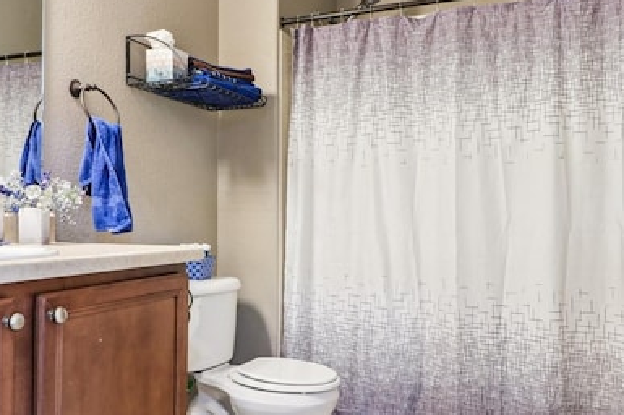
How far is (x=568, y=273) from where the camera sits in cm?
234

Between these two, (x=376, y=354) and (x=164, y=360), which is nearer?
(x=164, y=360)

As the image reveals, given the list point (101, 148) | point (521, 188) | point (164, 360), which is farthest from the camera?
point (521, 188)

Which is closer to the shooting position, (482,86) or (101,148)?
(101,148)

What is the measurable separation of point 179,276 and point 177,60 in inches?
37.1

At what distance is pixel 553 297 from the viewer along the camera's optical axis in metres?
2.34

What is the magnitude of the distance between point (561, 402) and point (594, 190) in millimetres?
791

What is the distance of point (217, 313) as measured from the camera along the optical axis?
92.9 inches

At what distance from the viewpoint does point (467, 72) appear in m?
2.47

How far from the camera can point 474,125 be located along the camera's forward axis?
2452 millimetres

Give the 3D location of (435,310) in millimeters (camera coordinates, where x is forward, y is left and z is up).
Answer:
(2497, -493, -416)

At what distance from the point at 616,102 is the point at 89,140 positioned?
184cm

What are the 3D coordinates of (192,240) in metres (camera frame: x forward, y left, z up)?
(2.59, 0.52, -0.14)

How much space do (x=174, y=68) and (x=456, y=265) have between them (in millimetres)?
1323

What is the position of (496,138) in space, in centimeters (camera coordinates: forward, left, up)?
(242, -71, 26)

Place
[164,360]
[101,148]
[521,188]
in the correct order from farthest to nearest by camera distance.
1. [521,188]
2. [101,148]
3. [164,360]

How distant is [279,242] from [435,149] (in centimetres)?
77

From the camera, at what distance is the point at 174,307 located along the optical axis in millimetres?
1563

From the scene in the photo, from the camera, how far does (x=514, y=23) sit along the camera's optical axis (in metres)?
2.42

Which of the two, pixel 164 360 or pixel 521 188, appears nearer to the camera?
pixel 164 360

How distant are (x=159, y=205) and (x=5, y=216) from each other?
28.3 inches

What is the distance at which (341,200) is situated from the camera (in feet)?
8.63

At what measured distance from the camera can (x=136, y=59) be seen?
7.38 feet
